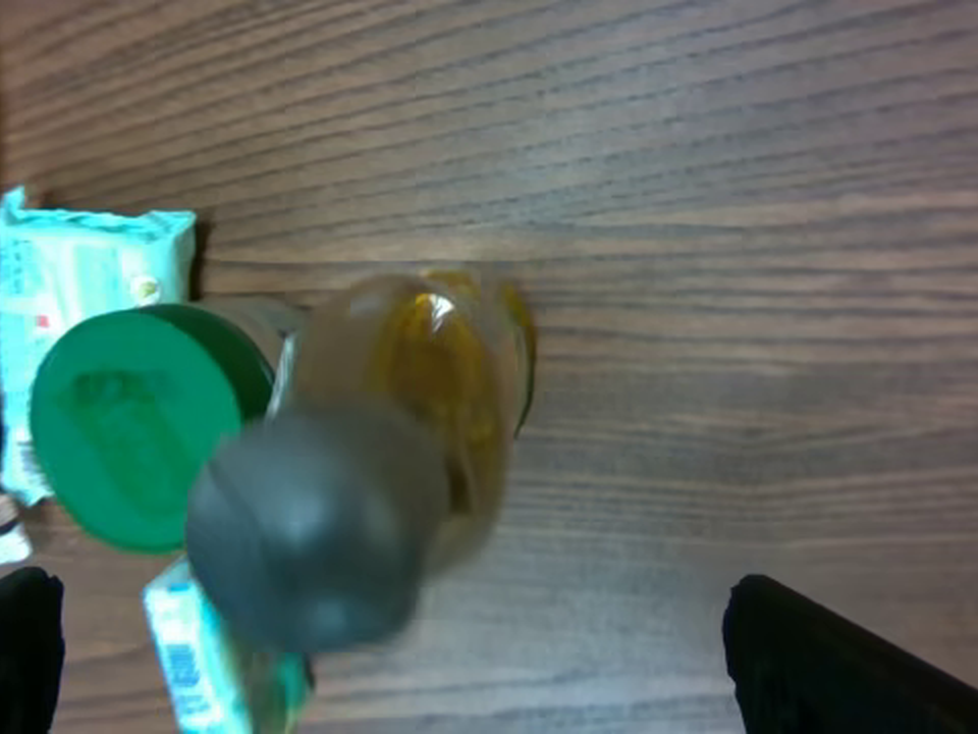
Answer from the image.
Prompt: To push the teal packet at pixel <241, 686> off the farther of the photo's left and right edges, which side of it do I poke, right or left?
Response: left

Prompt: Say the green-lidded jar at pixel <155, 378> is blown leftward. Does it drift toward the edge or the middle of the image?
Response: the edge

Prompt: From the camera's perspective, if the gripper moves sideways to knock the green-lidded jar at pixel <155, 378> aside, is the gripper side closest to the green-lidded jar at pixel <155, 378> its right or left?
Response: left

